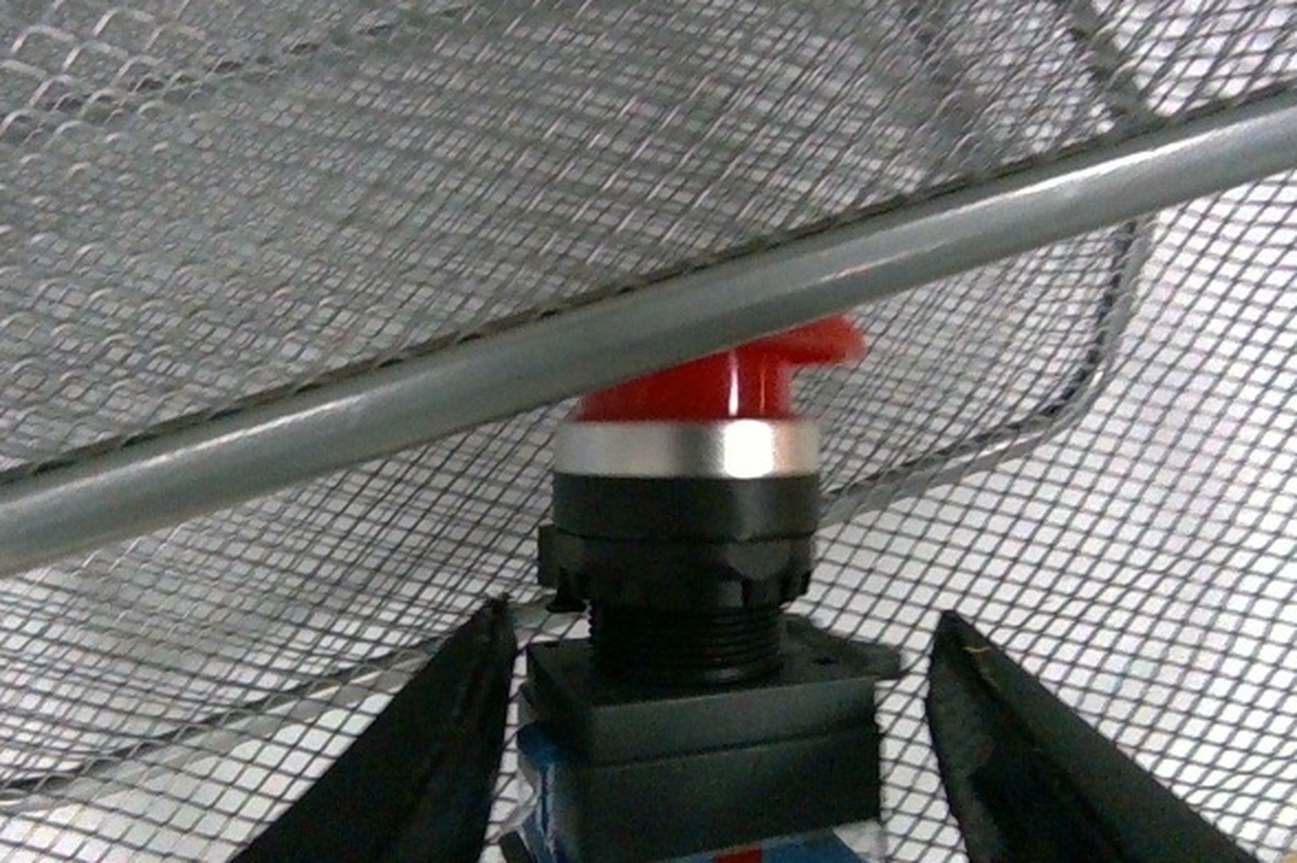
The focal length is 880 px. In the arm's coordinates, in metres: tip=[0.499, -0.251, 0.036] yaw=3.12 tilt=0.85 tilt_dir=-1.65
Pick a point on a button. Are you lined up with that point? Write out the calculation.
Button: pixel (690, 542)
Spot straight below the gripper: (705, 605)
Gap right in the image ≈ -0.004 m
Gap up in the image ≈ 0.005 m
Image right, in the arm's axes = (cos(yaw), sin(yaw)) = (cos(3.12), sin(3.12)) = (-1.000, 0.022)
Image up, in the arm's axes = (-sin(yaw), cos(yaw)) = (-0.022, -1.000)
Move = gap right × image right + gap up × image up = -0.004 × (-1.000, 0.022) + 0.005 × (-0.022, -1.000) = (0.004, -0.005) m
Goal = tip + move = (0.499, -0.251) + (0.004, -0.005) = (0.503, -0.256) m
Distance to move = √(0.004² + (-0.005)²) = 0.006 m
Lined up (within 0.02 m)? 0.006 < 0.02, so yes
